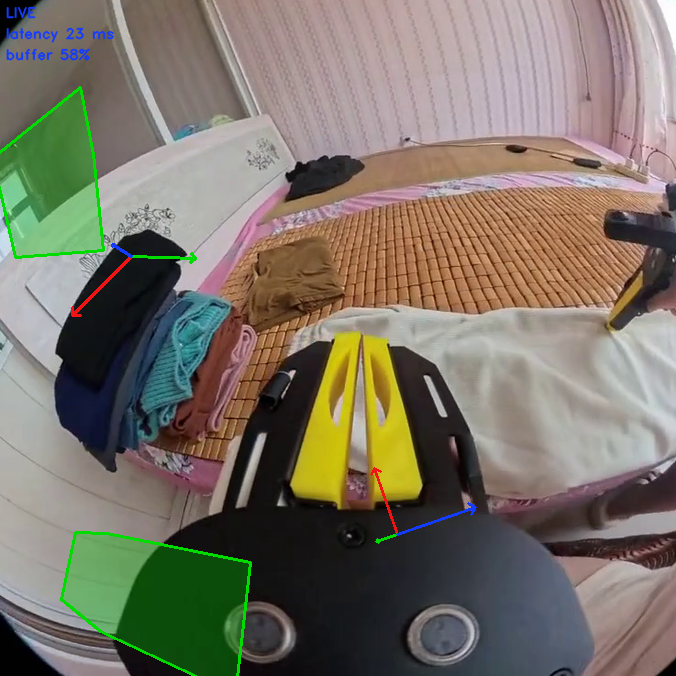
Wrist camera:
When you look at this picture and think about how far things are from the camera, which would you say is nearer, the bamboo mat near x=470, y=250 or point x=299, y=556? point x=299, y=556
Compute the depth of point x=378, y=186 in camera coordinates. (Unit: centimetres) 96.0
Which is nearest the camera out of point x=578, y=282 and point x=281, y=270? point x=578, y=282
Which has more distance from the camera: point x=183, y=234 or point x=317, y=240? point x=183, y=234
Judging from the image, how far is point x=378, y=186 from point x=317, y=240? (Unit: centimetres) 51.1
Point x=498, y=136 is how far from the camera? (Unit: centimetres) 117.4
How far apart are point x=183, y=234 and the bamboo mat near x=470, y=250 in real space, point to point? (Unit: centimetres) 91.8
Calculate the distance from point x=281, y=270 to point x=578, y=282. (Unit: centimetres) 67.6
